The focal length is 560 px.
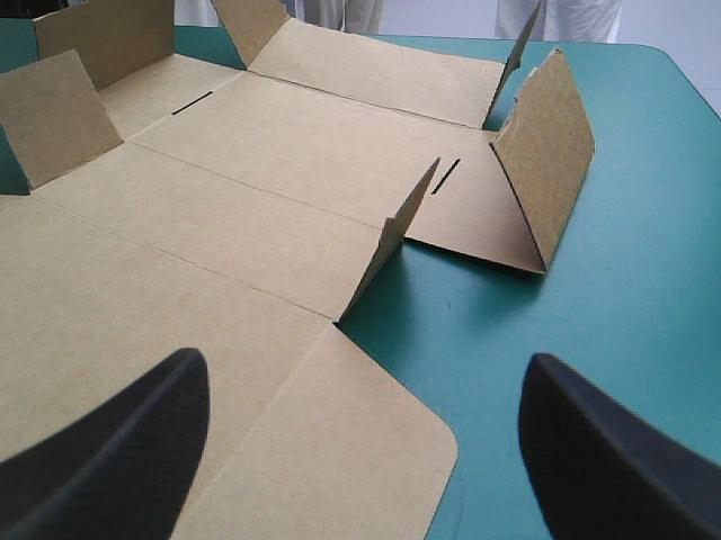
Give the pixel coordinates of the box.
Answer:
(283, 282)

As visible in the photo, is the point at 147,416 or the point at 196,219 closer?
the point at 147,416

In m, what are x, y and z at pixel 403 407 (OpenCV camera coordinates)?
(0.025, 0.090, 0.305)

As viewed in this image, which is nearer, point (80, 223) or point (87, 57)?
point (80, 223)

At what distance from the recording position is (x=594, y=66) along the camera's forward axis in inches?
25.55

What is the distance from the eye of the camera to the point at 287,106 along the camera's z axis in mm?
561

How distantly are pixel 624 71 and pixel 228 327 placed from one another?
0.55 m

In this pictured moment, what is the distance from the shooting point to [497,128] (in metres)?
0.54

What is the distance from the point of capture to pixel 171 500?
4.02 inches

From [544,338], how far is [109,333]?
265 mm

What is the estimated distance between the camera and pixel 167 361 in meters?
0.11

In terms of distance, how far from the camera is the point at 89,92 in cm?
47.0

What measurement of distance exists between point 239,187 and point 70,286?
14.8 centimetres

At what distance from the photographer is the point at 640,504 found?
0.07 m

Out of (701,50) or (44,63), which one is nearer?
(44,63)

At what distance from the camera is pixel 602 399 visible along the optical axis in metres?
0.10

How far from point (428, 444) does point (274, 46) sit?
527 millimetres

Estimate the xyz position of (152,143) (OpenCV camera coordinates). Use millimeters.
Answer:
(-186, -90, 503)
